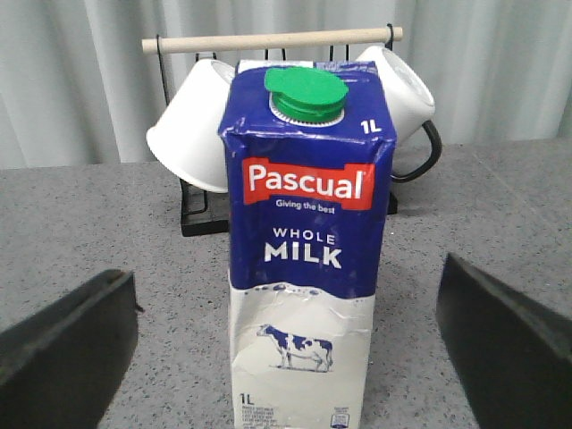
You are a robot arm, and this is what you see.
### If the arm picks up the milk and sets it down on the cup, is its sideways motion in the image leftward?
yes

### If a wiper moved leftward across the whole photo, which would it pass later, the cup or the milk?
the cup

### If both were identical tools, which would look smaller to this wrist camera, the milk or the cup?
the cup

